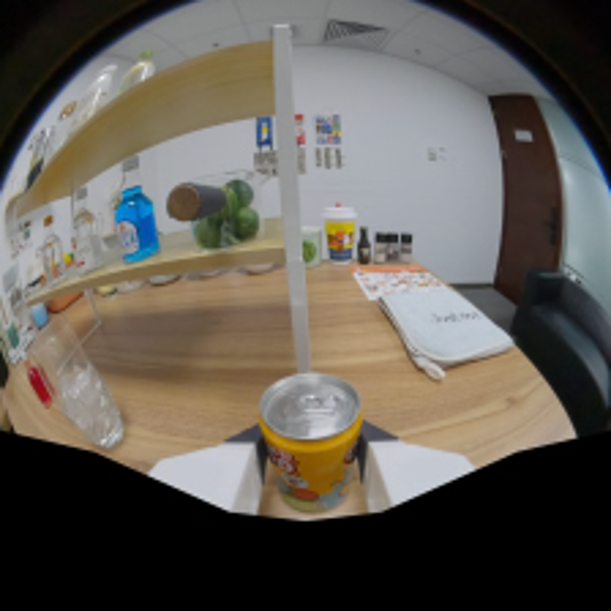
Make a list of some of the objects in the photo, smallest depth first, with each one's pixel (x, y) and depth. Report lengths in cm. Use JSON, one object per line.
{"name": "brown cylindrical object", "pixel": [189, 200], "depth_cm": 9.5}
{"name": "green fruit", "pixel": [233, 203], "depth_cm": 14.8}
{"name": "blue bottle", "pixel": [135, 216], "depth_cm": 14.9}
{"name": "green fruit", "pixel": [208, 233], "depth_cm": 15.1}
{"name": "green fruit", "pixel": [244, 195], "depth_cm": 15.2}
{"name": "green fruit", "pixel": [246, 225], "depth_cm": 16.1}
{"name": "white drawstring bag", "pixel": [437, 328], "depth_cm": 29.8}
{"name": "green fruit", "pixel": [309, 249], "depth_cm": 58.2}
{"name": "small dark bottle", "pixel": [364, 252], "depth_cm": 60.4}

